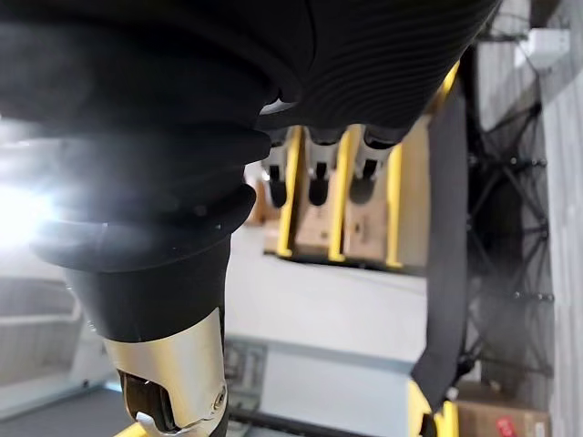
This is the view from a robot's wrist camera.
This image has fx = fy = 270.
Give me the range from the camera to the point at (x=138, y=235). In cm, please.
6.0cm
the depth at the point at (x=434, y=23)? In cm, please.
5.1cm
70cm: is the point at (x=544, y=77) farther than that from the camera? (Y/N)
Y
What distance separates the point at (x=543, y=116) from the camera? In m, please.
1.180m
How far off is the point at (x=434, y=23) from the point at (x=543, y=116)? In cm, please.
164.1cm
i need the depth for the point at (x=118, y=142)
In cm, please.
5.0cm
